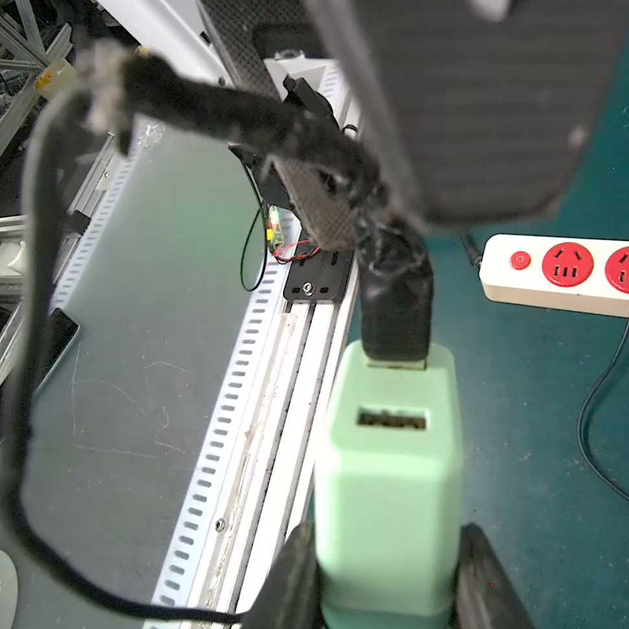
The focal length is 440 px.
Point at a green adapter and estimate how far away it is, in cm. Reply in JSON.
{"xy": [390, 454], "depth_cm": 7.2}
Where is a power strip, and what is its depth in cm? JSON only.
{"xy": [533, 271], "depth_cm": 35.6}
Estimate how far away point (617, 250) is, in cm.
33.8
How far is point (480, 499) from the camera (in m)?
0.322
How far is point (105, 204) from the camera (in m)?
0.711
